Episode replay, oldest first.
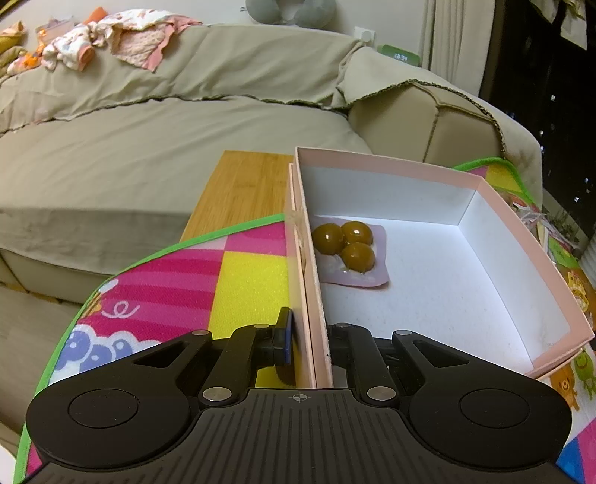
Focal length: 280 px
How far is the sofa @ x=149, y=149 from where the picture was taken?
20.0 inches or so.

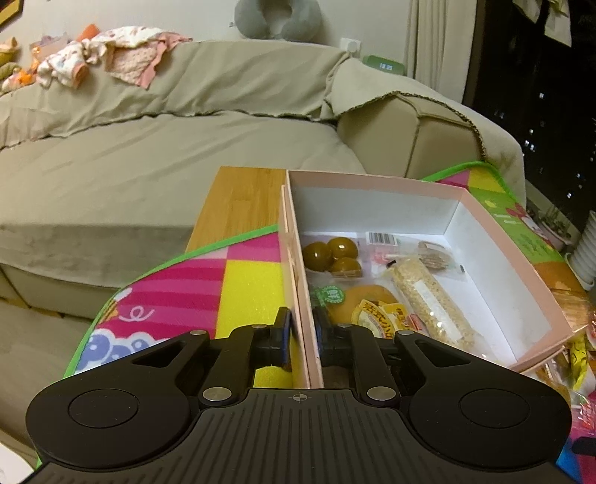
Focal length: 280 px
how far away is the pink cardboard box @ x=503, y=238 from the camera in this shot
Looks like 8.2 inches.

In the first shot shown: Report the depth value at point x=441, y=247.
Depth: 9.4 inches.

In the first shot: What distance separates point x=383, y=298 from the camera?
Point x=383, y=298 sits about 7.6 inches away.

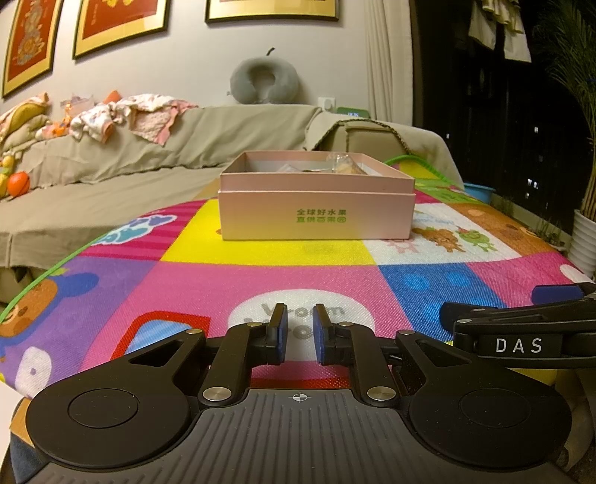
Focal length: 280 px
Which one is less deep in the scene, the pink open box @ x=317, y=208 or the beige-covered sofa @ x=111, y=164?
Going with the pink open box.

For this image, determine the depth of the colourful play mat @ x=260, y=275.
9.0 inches or so.

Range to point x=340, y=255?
It's 10.4 inches away.

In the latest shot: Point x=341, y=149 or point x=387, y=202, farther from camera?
Point x=341, y=149 is further.

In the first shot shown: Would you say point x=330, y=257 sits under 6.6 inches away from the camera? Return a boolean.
false

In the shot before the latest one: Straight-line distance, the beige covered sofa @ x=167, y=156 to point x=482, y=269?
My estimate is 25.0 inches.

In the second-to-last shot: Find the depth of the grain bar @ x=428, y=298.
It's roughly 7.8 inches from the lens.

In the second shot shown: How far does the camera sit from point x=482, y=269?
The depth is 9.2 inches.

